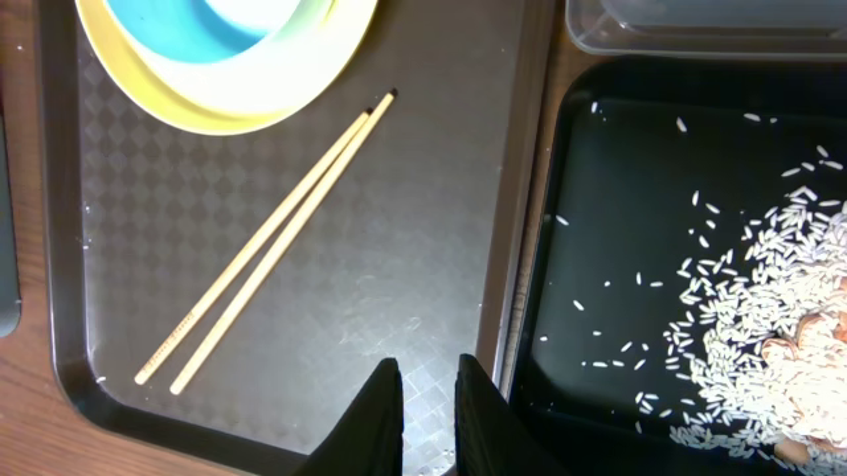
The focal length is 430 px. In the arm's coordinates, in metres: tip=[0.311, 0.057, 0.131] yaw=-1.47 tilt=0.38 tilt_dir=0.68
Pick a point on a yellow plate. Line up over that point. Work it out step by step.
Yellow plate: pixel (148, 91)
Going straight down, the gripper lands at: (476, 272)
Gap right in the picture ≈ -0.191 m
Gap up in the picture ≈ 0.101 m
Picture right, in the arm's axes = (cos(yaw), sin(yaw)) = (cos(-1.47), sin(-1.47)) = (0.101, -0.995)
Picture up, in the arm's axes = (-sin(yaw), cos(yaw)) = (0.995, 0.101)
Move = gap right × picture right + gap up × picture up = -0.191 × (0.101, -0.995) + 0.101 × (0.995, 0.101) = (0.081, 0.200) m
Goal = tip + move = (0.311, 0.057) + (0.081, 0.200) = (0.392, 0.257) m
Length of the move = √(0.081² + 0.200²) = 0.216 m
Lined up to begin with (within 0.02 m)? 0.216 ≥ 0.02, so no
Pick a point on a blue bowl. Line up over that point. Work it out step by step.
Blue bowl: pixel (178, 27)
Going straight down, the gripper lands at: (476, 272)
Gap right in the picture ≈ -0.157 m
Gap up in the picture ≈ 0.129 m
Picture right, in the arm's axes = (cos(yaw), sin(yaw)) = (cos(-1.47), sin(-1.47)) = (0.101, -0.995)
Picture up, in the arm's axes = (-sin(yaw), cos(yaw)) = (0.995, 0.101)
Move = gap right × picture right + gap up × picture up = -0.157 × (0.101, -0.995) + 0.129 × (0.995, 0.101) = (0.112, 0.169) m
Goal = tip + move = (0.311, 0.057) + (0.112, 0.169) = (0.423, 0.226) m
Length of the move = √(0.112² + 0.169²) = 0.203 m
Lined up to begin with (within 0.02 m)? 0.203 ≥ 0.02, so no
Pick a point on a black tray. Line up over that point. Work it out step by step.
Black tray: pixel (163, 193)
Going straight down, the gripper lands at: (476, 272)
Gap right in the picture ≈ -0.198 m
Gap up in the picture ≈ 0.041 m
Picture right, in the arm's axes = (cos(yaw), sin(yaw)) = (cos(-1.47), sin(-1.47)) = (0.101, -0.995)
Picture up, in the arm's axes = (-sin(yaw), cos(yaw)) = (0.995, 0.101)
Move = gap right × picture right + gap up × picture up = -0.198 × (0.101, -0.995) + 0.041 × (0.995, 0.101) = (0.021, 0.201) m
Goal = tip + move = (0.311, 0.057) + (0.021, 0.201) = (0.332, 0.258) m
Length of the move = √(0.021² + 0.201²) = 0.202 m
Lined up to begin with (within 0.02 m)? 0.202 ≥ 0.02, so no
